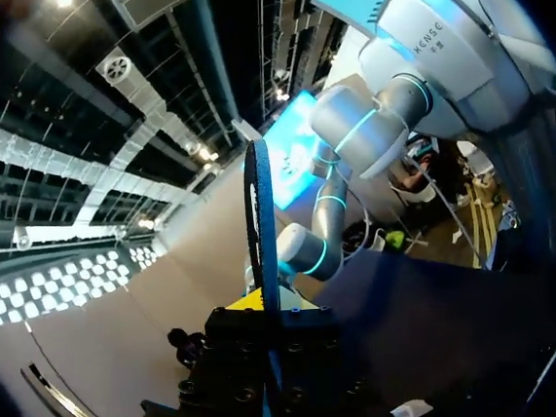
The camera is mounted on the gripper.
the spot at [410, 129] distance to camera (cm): 34.4
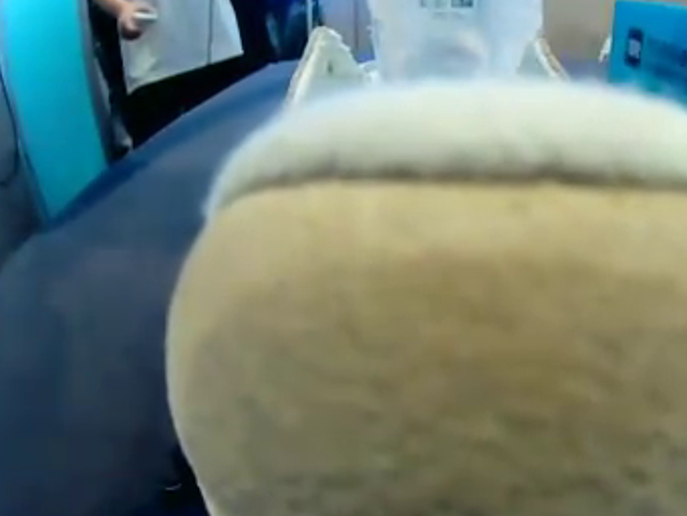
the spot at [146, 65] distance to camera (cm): 99.8
